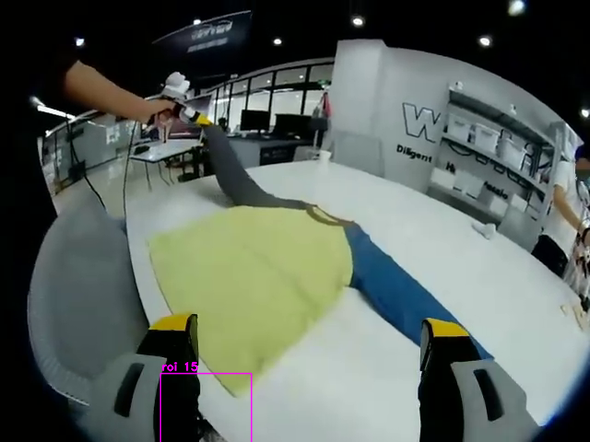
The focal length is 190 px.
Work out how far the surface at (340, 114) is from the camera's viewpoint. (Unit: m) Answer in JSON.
{"answer_m": 2.42}

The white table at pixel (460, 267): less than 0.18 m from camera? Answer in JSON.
{"answer": false}

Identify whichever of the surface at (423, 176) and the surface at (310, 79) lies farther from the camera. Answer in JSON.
{"answer": "surface at (310, 79)"}

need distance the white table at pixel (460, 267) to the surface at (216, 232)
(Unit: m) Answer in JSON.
{"answer_m": 0.59}

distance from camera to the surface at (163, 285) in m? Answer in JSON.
{"answer_m": 0.24}

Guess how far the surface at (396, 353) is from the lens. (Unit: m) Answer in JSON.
{"answer_m": 0.20}

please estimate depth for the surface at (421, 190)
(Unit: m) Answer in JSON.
{"answer_m": 2.27}

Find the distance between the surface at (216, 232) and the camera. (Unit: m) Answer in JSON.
{"answer_m": 0.38}

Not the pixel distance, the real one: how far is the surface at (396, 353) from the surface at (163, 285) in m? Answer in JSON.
{"answer_m": 0.35}

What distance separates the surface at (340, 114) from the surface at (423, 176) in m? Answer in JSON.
{"answer_m": 1.44}

